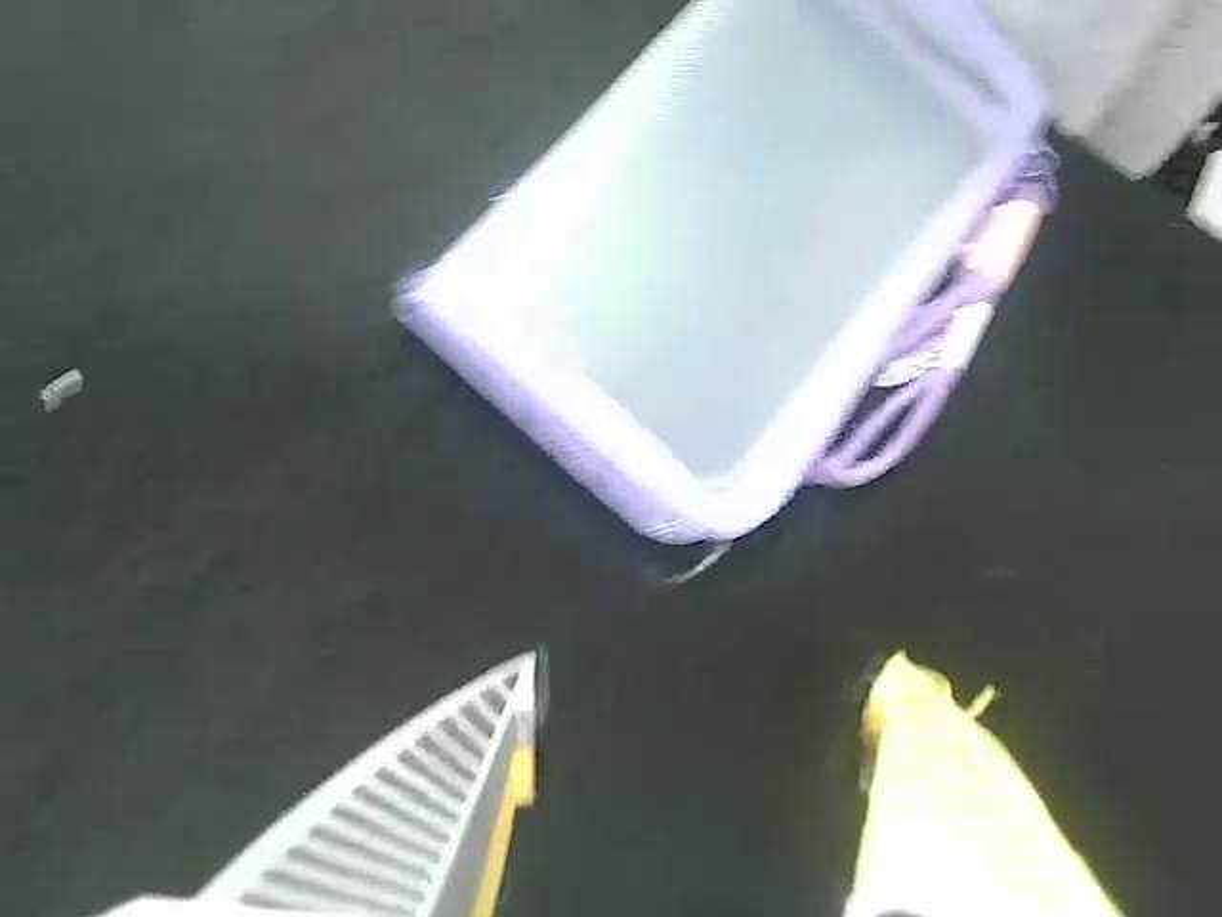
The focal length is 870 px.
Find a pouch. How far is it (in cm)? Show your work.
Position in the image: (747, 249)
Edges: (615, 84), (937, 415)
Span in pixels = sqrt((937 - 615)^2 + (415 - 84)^2) = 462 px
Actual span: about 15.0 cm
Depth = focal length * actual span / span in pixels = 870 * 15.0 / 462 = 28.2 cm
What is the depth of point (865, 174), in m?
0.290
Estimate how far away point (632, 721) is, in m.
0.257
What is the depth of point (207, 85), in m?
0.250
